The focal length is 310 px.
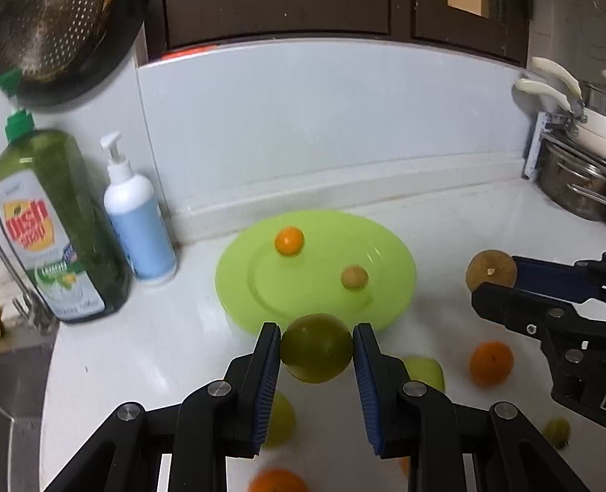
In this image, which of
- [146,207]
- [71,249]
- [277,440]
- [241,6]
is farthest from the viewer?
[241,6]

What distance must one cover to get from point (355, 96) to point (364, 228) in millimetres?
185

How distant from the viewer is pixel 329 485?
6.68 inches

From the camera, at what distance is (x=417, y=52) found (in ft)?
1.18

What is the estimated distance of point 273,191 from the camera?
42.4 cm

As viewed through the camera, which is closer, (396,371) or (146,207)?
(396,371)

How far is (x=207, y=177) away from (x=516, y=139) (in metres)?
0.62

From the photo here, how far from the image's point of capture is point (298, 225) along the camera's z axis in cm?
40.6

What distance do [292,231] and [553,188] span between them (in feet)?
1.80

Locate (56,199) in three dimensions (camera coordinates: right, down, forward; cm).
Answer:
(-23.1, -4.5, 21.5)

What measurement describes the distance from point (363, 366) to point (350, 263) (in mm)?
267

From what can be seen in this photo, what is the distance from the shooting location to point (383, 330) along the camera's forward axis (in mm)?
283

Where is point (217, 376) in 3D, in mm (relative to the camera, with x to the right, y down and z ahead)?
(-78, 117, 250)

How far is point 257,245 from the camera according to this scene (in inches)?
14.75

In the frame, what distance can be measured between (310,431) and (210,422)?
181mm

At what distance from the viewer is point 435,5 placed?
0.37 meters

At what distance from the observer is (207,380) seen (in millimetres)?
246

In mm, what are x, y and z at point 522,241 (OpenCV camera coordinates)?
(334, -10, 381)

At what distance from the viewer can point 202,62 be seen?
297mm

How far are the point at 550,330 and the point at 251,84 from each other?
37.2cm

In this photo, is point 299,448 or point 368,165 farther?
point 368,165

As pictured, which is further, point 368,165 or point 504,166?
point 504,166

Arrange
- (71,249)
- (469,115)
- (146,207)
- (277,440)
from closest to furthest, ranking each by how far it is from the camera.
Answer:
(277,440) < (71,249) < (146,207) < (469,115)
